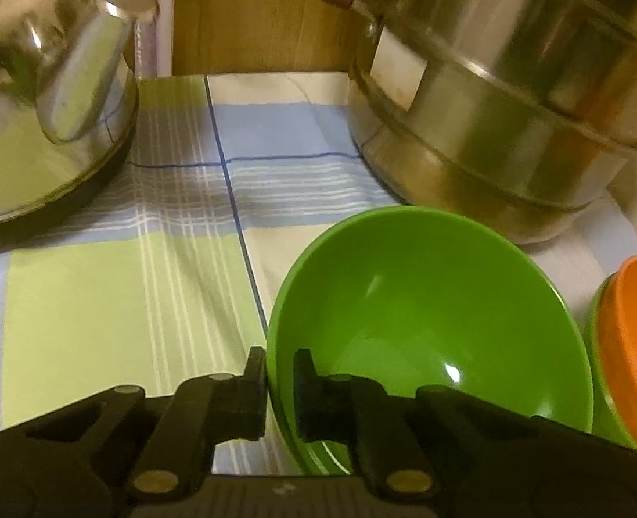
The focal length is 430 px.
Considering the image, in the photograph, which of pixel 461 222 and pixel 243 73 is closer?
pixel 461 222

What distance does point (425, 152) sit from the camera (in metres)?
0.289

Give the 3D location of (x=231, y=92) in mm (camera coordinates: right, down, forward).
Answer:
(-83, -162, 394)

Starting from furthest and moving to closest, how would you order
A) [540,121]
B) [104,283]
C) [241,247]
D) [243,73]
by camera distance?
1. [243,73]
2. [241,247]
3. [104,283]
4. [540,121]

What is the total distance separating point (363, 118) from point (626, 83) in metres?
0.206

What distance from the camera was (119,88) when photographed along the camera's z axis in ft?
0.840

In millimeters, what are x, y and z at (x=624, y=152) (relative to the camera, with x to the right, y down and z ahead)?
(218, -73, 242)

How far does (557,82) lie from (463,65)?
5.8 cm

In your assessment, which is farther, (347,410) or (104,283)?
(104,283)

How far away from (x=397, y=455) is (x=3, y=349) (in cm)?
25.4

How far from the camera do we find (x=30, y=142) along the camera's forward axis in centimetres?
20.2

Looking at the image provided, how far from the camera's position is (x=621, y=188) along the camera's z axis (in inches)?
17.97

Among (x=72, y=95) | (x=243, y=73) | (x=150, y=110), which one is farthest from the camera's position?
(x=243, y=73)

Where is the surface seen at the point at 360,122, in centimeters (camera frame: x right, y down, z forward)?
(3.6, -11.1, 34.0)

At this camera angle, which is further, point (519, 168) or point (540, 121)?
point (519, 168)

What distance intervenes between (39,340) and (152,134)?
0.657 feet

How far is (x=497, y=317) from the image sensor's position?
204 millimetres

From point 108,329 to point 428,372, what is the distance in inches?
7.40

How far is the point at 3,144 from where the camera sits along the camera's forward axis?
19.2 cm

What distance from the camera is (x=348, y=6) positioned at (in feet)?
0.882

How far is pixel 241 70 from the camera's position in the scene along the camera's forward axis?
41.8 cm

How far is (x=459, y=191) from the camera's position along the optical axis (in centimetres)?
29.7

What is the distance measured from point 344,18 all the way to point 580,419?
0.406 m
